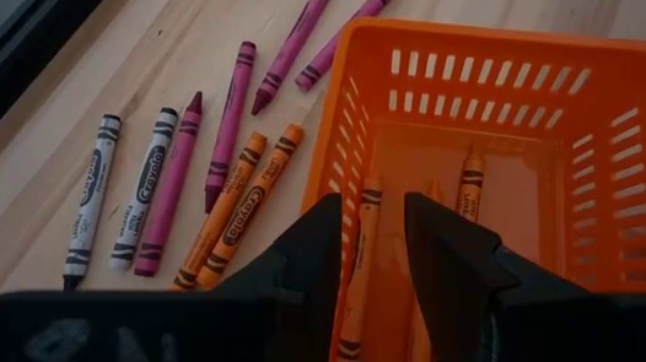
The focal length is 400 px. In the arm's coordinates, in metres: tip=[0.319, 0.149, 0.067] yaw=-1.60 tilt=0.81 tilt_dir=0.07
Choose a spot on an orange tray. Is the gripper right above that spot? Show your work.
Orange tray: pixel (618, 104)
Where the gripper would land: (384, 257)
Error right in the picture ≈ 0.088 m
Error up in the picture ≈ 0.046 m
Picture right, in the arm's axes = (cos(yaw), sin(yaw)) = (cos(-1.60), sin(-1.60)) = (-0.029, -1.000)
Picture up, in the arm's axes = (-sin(yaw), cos(yaw)) = (1.000, -0.029)
Move = error right * picture right + error up * picture up = 0.088 * (-0.029, -1.000) + 0.046 * (1.000, -0.029) = (0.043, -0.089) m
Goal = tip + move = (0.319, 0.149) + (0.043, -0.089) = (0.362, 0.060) m
Length of the move = sqrt(0.043^2 + (-0.089)^2) = 0.099 m
Lined up (within 0.02 m)? 0.099 >= 0.02, so no
